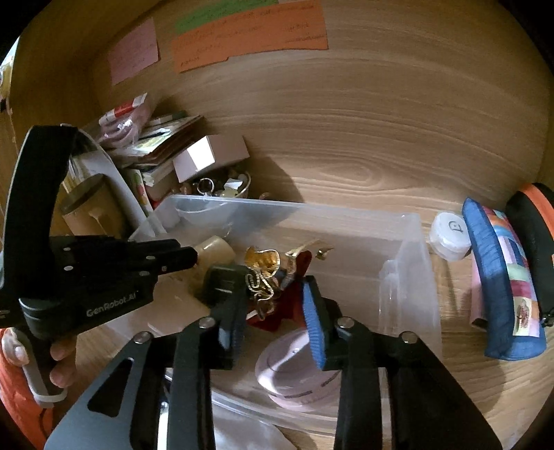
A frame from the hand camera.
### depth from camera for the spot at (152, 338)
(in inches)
2.6in

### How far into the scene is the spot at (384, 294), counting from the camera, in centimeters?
18.1cm

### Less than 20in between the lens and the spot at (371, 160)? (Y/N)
Y

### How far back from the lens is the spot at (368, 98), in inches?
7.1in

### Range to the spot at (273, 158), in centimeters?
27.5cm

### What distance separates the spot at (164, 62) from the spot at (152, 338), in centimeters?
34.7cm

